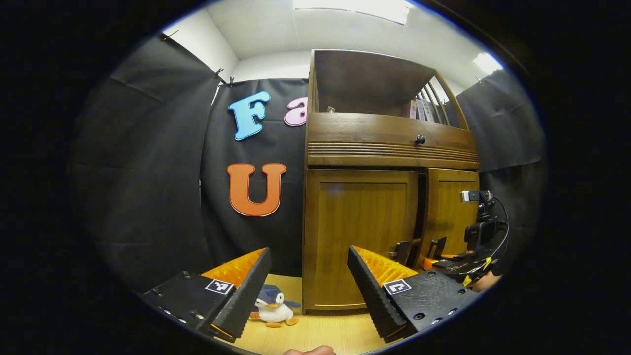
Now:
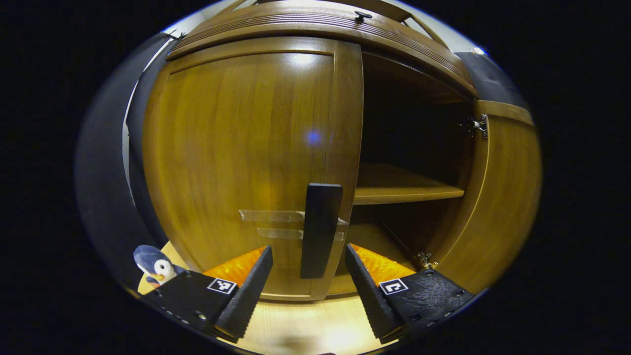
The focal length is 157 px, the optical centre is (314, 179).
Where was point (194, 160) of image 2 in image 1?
[349, 235]
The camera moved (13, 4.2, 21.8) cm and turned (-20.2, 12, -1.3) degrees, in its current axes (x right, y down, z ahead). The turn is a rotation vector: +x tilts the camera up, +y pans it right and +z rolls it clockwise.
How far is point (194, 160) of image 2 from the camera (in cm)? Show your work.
Match in image 1: (349, 235)
Lens distortion: too large to triangulate
Depth by eye ≈ 13.1 cm
